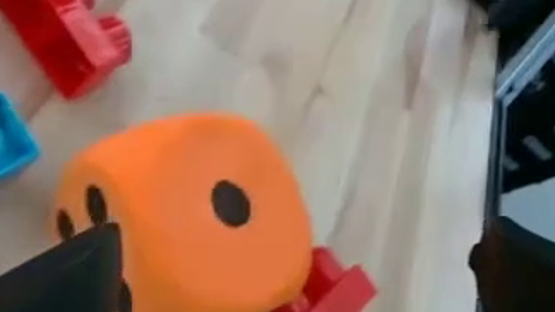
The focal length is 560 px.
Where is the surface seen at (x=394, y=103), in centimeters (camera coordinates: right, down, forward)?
(9.1, -4.1, 43.8)

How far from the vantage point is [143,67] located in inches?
11.77

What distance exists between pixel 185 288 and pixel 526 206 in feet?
7.467

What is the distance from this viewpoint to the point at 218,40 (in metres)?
0.341

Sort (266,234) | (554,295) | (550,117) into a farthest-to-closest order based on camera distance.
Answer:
1. (550,117)
2. (266,234)
3. (554,295)

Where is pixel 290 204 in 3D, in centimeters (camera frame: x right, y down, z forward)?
(0.5, 1.9, 22.2)

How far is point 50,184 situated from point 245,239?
0.102 metres

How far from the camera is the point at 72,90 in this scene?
25.6cm

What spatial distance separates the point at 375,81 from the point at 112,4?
8.44 inches

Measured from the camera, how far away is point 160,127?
0.202 meters

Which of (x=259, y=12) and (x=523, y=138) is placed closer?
(x=259, y=12)

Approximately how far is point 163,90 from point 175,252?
14.1cm

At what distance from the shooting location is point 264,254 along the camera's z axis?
0.670 ft

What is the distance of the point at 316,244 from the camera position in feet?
1.092

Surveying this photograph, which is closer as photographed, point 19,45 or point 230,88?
point 19,45

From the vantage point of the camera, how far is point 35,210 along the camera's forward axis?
0.236 m

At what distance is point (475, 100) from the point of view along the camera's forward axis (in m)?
0.523

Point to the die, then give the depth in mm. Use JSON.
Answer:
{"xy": [190, 244], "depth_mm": 186}
